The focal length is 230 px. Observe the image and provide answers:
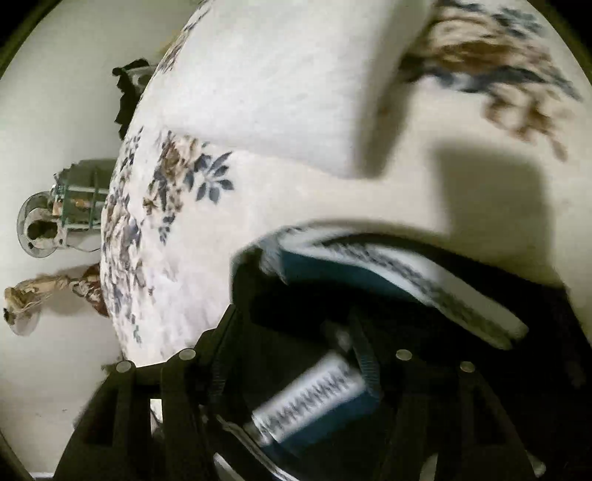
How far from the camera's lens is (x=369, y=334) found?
0.273 ft

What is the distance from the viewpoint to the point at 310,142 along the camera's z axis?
10.1 centimetres

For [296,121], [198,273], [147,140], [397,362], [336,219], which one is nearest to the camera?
[397,362]

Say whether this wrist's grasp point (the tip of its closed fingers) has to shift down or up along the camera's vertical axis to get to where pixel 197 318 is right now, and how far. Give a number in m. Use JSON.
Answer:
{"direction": "down", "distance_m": 0.035}

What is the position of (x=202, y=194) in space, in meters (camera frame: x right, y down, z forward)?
(-0.088, -0.053, 0.202)

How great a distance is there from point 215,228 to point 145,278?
18.1 centimetres

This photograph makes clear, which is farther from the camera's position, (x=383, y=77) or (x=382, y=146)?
(x=382, y=146)

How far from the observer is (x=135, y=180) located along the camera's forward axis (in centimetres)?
32.0

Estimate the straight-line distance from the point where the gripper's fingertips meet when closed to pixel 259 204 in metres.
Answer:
0.084

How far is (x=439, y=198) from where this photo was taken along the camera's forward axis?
4.16 inches

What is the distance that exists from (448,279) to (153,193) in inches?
13.09

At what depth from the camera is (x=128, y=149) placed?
38.1cm

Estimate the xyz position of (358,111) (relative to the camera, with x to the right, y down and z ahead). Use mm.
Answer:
(27, -58, 80)

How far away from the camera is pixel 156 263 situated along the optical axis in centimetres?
25.6

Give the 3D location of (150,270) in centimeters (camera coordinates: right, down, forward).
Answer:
(-19.9, 3.0, 26.8)

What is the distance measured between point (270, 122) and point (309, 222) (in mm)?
68

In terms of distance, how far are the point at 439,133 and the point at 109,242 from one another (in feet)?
2.106

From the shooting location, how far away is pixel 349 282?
0.341 ft

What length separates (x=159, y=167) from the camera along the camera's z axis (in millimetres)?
259

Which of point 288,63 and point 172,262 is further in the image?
point 172,262

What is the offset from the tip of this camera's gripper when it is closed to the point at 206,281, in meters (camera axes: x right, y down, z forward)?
(-0.083, -0.006, 0.070)

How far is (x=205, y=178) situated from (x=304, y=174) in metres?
0.107

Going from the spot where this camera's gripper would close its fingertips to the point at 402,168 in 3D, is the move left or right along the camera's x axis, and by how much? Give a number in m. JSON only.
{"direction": "right", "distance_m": 0.062}

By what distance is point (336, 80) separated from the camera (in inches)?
3.02

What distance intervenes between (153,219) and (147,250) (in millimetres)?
47

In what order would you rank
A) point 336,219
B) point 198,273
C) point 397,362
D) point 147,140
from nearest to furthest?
point 397,362 → point 336,219 → point 198,273 → point 147,140

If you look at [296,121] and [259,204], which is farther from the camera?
[259,204]
